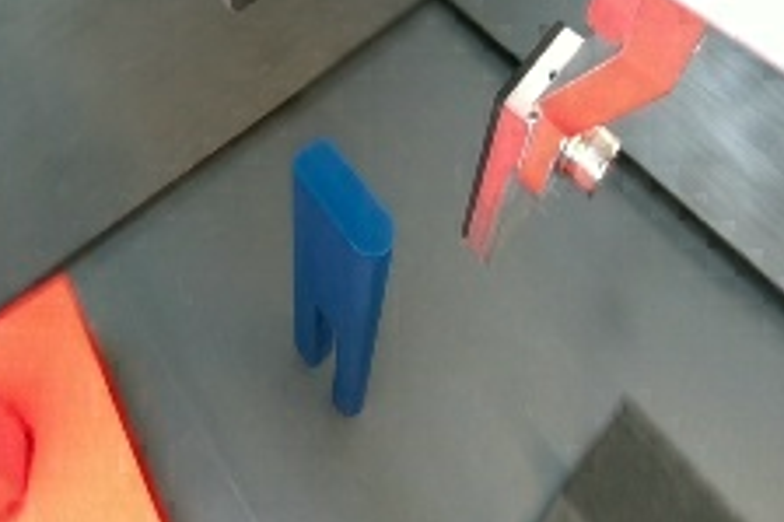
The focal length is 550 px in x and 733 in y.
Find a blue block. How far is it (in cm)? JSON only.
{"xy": [341, 236], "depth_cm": 17.0}
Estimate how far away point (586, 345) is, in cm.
26.6
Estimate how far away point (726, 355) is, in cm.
26.7
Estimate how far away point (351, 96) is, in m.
0.336
